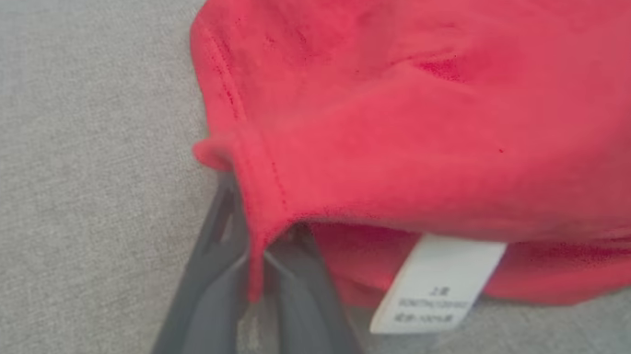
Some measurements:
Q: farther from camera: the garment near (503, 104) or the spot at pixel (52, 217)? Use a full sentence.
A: Ranking the garment near (503, 104) and the spot at pixel (52, 217) by depth, the farther comes out as the spot at pixel (52, 217).
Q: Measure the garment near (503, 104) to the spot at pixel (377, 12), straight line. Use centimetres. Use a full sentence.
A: The Euclidean distance from the garment near (503, 104) to the spot at pixel (377, 12) measures 7.8 cm.
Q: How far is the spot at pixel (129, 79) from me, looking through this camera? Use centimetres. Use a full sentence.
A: The spot at pixel (129, 79) is at a depth of 21.7 cm.
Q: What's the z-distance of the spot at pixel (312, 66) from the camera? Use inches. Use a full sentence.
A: From where the picture was taken, the spot at pixel (312, 66) is about 7.8 in away.
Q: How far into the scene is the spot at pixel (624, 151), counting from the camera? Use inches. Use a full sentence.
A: From the lens, the spot at pixel (624, 151) is about 5.4 in away.
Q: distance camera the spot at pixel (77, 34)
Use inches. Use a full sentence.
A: In camera coordinates, the spot at pixel (77, 34) has a depth of 9.4 in.
